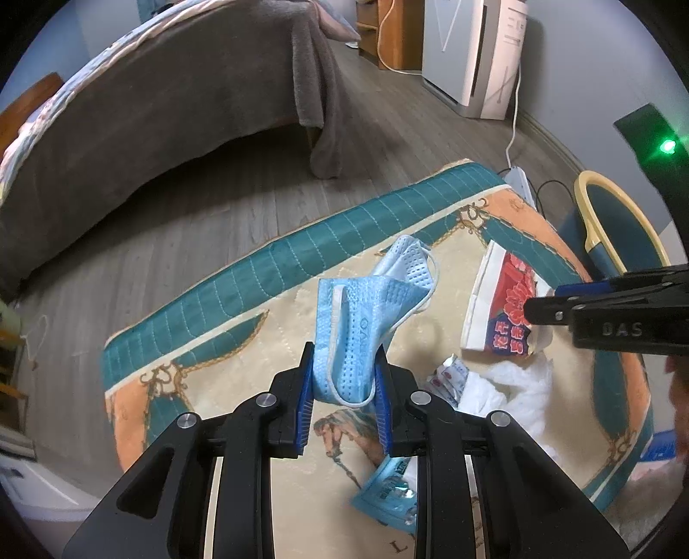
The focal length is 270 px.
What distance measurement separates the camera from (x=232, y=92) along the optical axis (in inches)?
16.38

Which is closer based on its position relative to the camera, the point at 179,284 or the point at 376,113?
the point at 179,284

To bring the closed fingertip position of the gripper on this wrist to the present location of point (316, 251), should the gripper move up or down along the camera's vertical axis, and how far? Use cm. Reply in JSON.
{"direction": "up", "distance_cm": 6.2}

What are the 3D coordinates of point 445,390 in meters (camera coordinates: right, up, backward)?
(0.072, -0.076, -0.169)

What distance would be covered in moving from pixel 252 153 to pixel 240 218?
28.4 cm

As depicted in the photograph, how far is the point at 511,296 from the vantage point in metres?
0.184

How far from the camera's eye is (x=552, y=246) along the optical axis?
0.710ft

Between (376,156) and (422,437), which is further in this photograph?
(376,156)

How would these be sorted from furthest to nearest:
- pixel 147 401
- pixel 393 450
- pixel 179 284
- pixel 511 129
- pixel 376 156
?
pixel 511 129, pixel 376 156, pixel 179 284, pixel 147 401, pixel 393 450

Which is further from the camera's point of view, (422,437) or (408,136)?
(408,136)

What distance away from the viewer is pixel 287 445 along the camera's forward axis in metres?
0.062

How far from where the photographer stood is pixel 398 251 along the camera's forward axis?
0.401 feet

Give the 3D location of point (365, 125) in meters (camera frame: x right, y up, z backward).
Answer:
(0.067, 0.518, -0.756)

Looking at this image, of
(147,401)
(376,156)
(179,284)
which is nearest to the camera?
(147,401)

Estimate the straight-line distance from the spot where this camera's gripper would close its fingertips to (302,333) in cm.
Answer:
7.7

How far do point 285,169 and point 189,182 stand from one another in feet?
1.056

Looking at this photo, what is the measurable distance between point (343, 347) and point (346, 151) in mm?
708

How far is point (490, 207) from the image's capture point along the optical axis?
0.793ft

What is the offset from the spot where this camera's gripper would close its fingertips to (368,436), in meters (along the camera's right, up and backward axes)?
(0.017, -0.074, -0.035)

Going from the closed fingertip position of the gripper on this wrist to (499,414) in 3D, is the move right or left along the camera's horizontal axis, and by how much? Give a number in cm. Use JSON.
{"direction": "right", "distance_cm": 4.9}

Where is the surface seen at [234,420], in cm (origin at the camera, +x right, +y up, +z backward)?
(-3.2, -4.0, -6.5)

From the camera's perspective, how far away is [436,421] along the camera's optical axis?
66 millimetres

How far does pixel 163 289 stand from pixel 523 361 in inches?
25.57

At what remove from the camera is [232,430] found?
6.1 centimetres

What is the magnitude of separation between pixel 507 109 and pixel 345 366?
1244 mm

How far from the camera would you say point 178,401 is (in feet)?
0.570

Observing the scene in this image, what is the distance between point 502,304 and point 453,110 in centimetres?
100.0
